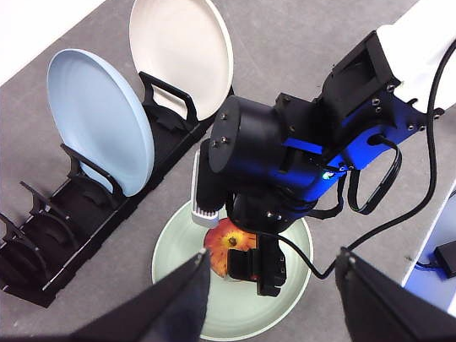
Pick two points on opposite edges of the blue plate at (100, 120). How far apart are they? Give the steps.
Real size ≈ 18.6 cm
Opposite edges: (47, 71), (154, 160)
Size in the image = √((154 − 47)² + (160 − 71)²) = 139 px
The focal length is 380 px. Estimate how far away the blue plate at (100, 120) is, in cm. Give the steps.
Distance = focal length × real size / size in the image = 380 × 18.6 / 139 = 50.8 cm
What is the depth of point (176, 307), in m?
0.095
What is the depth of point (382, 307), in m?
0.091
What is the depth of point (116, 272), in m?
0.507
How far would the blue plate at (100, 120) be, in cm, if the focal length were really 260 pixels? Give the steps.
Distance = focal length × real size / size in the image = 260 × 18.6 / 139 = 34.8 cm
